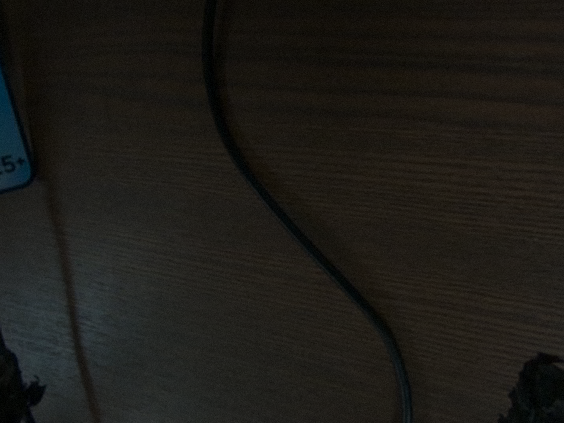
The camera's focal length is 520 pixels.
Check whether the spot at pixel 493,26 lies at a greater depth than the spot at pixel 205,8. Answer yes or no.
no
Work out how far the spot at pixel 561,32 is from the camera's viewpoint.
0.170m
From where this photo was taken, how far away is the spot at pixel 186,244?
0.240m
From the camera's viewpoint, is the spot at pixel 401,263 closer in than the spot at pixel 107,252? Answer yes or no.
yes
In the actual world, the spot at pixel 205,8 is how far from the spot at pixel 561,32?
0.138m
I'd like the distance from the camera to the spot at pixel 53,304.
0.280m
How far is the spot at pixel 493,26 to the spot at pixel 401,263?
0.092m
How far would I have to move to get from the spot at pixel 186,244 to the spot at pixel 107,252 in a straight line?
0.049m
